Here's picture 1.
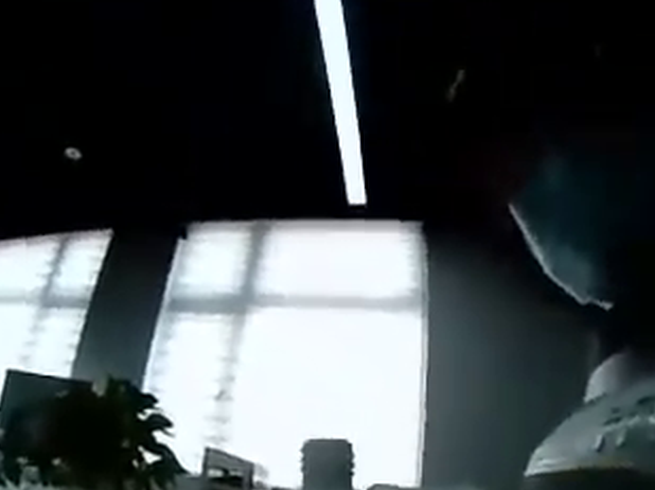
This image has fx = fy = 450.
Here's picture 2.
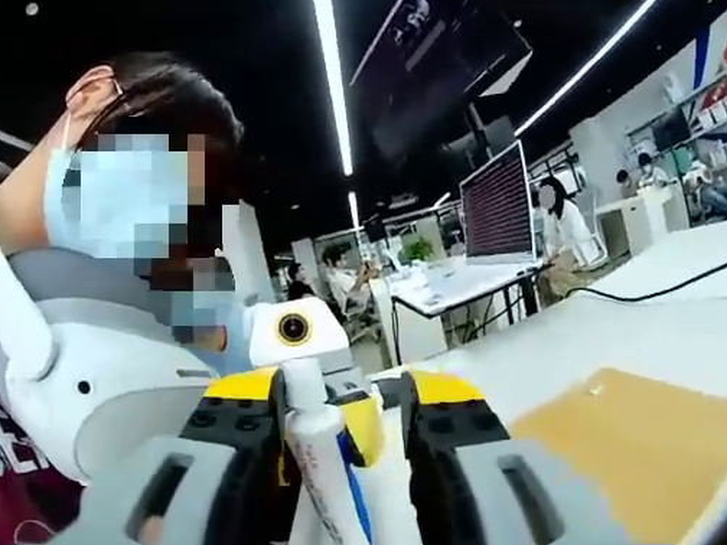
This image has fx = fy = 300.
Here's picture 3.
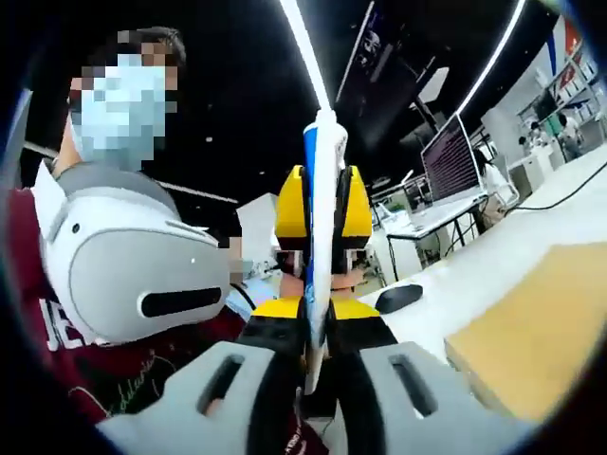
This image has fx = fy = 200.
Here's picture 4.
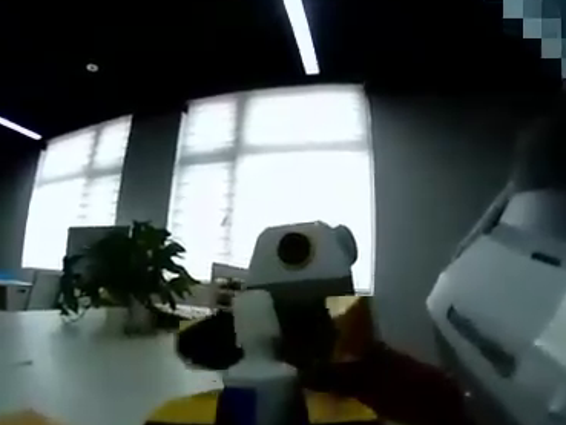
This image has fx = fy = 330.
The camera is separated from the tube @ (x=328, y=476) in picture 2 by 0.09 m.
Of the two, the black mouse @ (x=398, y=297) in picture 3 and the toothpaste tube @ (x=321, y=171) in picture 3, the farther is the black mouse.
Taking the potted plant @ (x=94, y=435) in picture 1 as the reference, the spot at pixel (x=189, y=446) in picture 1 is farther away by 1.62 m.
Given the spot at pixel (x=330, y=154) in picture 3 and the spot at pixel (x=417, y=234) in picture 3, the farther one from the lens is the spot at pixel (x=417, y=234) in picture 3.
